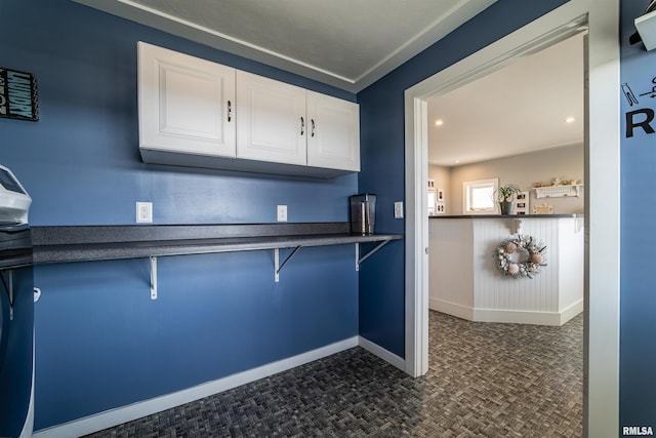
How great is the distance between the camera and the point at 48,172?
134 cm

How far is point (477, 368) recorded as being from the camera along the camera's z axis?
1997 mm

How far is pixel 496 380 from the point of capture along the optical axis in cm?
186

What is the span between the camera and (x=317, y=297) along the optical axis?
2.16 meters

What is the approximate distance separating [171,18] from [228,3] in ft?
1.20

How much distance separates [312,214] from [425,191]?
89 centimetres

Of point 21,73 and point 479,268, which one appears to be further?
point 479,268

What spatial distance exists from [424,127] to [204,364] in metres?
2.20

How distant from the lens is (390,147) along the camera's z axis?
6.91 feet

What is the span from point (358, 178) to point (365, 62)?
3.01 feet

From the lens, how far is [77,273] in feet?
4.52

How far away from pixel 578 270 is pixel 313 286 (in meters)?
3.14

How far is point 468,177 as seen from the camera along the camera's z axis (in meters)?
6.48

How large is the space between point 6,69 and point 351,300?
2.48 m

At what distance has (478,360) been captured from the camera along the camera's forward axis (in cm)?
211

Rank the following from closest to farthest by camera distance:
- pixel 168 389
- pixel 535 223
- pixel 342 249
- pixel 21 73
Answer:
pixel 21 73 → pixel 168 389 → pixel 342 249 → pixel 535 223

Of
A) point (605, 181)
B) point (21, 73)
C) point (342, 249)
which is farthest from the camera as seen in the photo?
point (342, 249)

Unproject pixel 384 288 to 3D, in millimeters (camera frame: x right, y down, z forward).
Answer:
(461, 564, 2158)

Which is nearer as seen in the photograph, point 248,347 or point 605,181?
point 605,181

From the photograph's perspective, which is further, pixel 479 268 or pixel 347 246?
pixel 479 268

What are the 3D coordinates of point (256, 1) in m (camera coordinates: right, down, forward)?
(-0.37, -1.13, 1.39)

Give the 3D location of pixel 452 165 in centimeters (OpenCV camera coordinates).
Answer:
(313, -134, 671)

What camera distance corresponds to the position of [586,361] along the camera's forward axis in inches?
44.4
